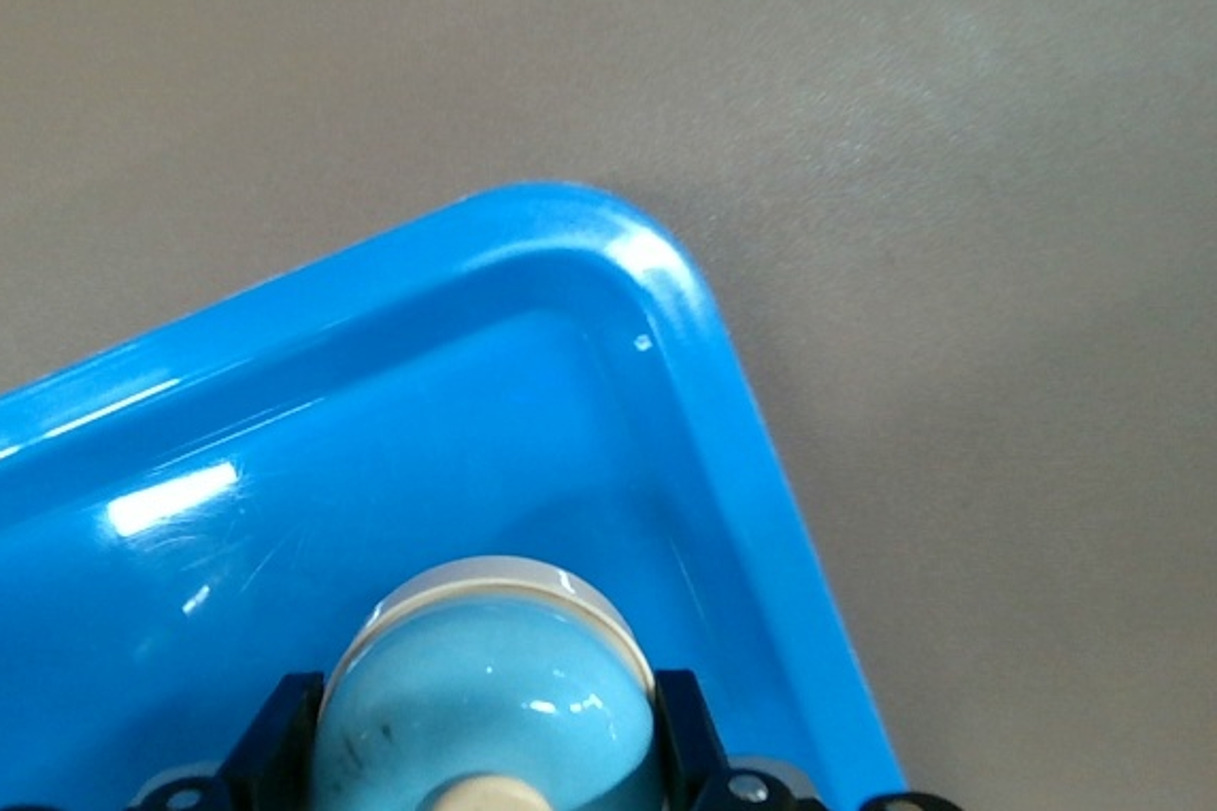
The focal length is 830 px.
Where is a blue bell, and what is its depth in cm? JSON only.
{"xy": [488, 712], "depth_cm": 12.0}
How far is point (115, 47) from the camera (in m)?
0.194
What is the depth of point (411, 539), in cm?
19.5
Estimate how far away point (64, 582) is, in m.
0.196
